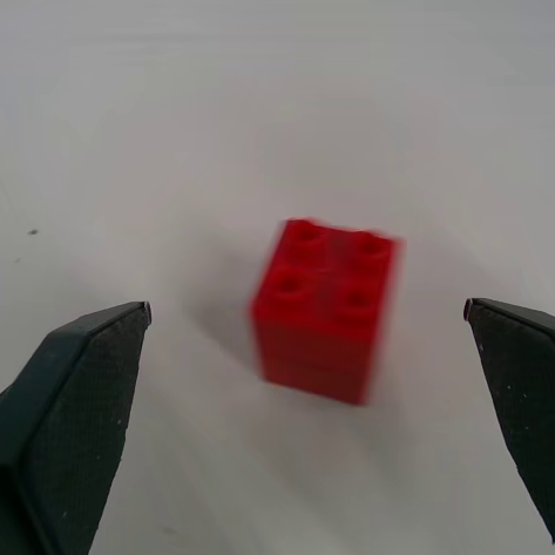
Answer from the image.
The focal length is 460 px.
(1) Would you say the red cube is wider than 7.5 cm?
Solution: Nope
